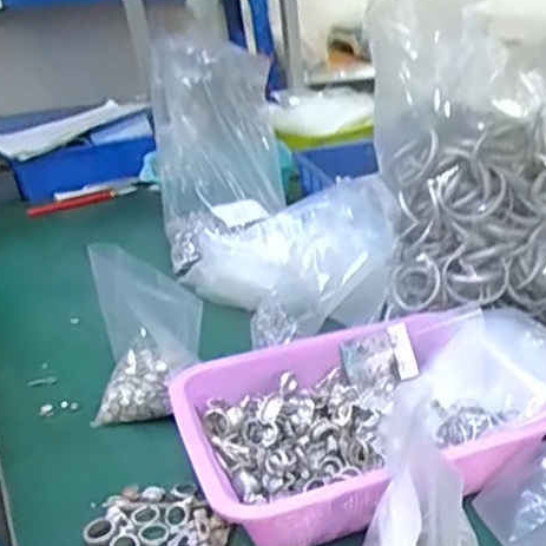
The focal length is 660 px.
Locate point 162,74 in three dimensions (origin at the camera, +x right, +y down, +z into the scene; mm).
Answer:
(-155, -281, 1121)

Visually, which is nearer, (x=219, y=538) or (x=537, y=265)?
(x=219, y=538)

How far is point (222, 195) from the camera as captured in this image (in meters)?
1.134

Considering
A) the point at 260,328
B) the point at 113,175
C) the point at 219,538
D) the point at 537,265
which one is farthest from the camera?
the point at 113,175

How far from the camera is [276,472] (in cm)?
54.7

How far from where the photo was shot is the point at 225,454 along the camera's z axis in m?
0.550

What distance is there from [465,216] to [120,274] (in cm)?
34.6

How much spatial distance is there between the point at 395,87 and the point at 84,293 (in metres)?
0.489

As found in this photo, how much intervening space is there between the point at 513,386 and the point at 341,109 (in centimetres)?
115.2

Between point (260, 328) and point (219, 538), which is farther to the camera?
point (260, 328)

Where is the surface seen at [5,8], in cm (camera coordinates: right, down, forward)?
(-85.5, -82.9, 261.8)

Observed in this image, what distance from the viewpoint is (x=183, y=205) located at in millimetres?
1156

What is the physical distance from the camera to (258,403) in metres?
0.609

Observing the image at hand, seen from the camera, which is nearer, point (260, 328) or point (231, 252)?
point (260, 328)

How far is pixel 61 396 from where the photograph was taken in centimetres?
73.9

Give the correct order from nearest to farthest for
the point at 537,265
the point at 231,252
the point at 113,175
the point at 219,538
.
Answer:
the point at 219,538
the point at 537,265
the point at 231,252
the point at 113,175

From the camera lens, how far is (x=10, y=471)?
667mm

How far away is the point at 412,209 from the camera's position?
2.382ft

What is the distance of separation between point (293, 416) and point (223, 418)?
2.49 inches

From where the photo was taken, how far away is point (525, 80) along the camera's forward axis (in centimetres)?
68.0

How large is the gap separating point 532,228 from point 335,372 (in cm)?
26.2

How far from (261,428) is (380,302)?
26.6cm

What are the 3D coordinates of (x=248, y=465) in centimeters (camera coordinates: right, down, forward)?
(-2.1, 16.3, 54.8)
